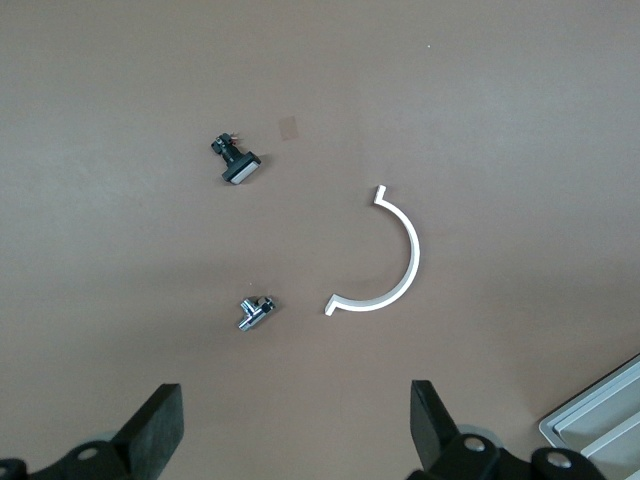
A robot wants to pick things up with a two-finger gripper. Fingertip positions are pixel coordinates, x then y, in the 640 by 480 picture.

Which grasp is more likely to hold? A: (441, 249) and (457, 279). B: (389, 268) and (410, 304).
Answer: B

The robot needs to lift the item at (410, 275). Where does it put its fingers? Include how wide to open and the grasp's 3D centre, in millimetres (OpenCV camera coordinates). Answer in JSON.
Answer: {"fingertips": [[398, 269], [419, 278]], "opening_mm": 31, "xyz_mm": [121, 42, 546]}

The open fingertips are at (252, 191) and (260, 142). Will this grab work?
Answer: No

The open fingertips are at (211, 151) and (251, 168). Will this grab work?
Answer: No

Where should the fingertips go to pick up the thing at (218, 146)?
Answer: [[216, 175], [246, 145]]

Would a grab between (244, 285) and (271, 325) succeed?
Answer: Yes

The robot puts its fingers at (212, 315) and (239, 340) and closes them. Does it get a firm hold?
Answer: No

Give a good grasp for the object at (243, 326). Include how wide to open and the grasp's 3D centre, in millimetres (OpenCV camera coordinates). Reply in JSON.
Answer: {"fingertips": [[240, 294], [265, 323]], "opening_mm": 56, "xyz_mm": [-101, 93, 557]}

